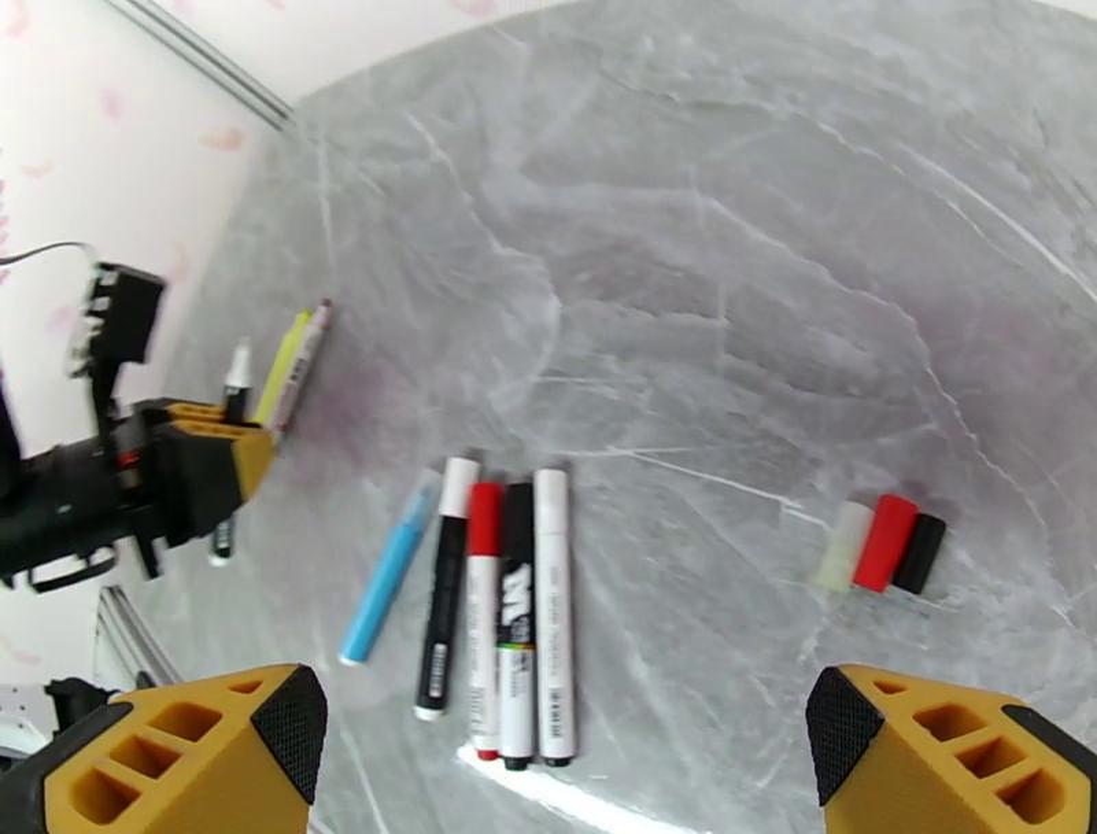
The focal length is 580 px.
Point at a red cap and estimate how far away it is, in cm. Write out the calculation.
Position in the image: (486, 499)
Edge pixels: (483, 555), (486, 484)
Size in pixels = sqrt((486 - 483)^2 + (555 - 484)^2) = 71 px
Actual size ≈ 3.7 cm
Depth = focal length * actual size / size in pixels = 580 * 3.7 / 71 = 30.2 cm
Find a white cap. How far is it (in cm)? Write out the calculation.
Position in the image: (462, 473)
Edge pixels: (453, 515), (464, 459)
Size in pixels = sqrt((464 - 453)^2 + (515 - 459)^2) = 57 px
Actual size ≈ 3.1 cm
Depth = focal length * actual size / size in pixels = 580 * 3.1 / 57 = 31.5 cm
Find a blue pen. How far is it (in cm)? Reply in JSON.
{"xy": [402, 545], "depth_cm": 31.6}
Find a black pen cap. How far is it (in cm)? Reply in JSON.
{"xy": [923, 545], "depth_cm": 19.2}
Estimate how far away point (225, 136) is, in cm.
63.6
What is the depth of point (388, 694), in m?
0.302
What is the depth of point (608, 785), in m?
0.231
